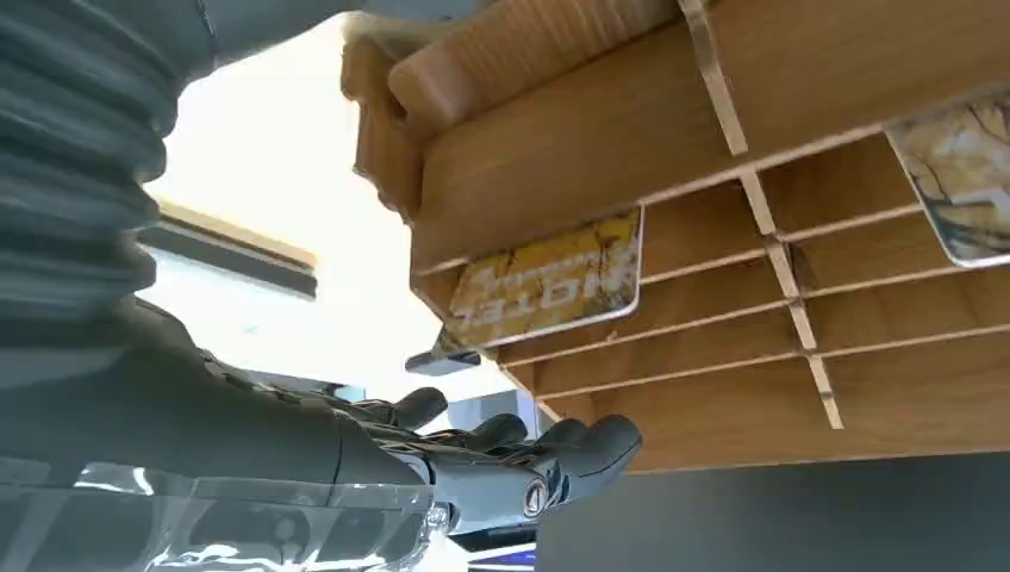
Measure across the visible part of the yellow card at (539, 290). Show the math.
Actual size ≈ 5.3 cm
Edges: (444, 322), (641, 257)
Size in pixels = √((641 - 444)² + (322 - 257)²) = 207 px
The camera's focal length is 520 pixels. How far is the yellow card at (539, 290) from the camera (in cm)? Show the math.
Distance from the camera = focal length · actual size / size in pixels = 520 · 5.3 / 207 = 13.3 cm
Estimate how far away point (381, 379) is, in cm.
65.3
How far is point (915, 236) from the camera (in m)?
0.13
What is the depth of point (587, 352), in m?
0.20
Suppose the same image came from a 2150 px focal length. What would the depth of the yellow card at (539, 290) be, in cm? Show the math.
Distance from the camera = focal length · actual size / size in pixels = 2150 · 5.3 / 207 = 55.0 cm
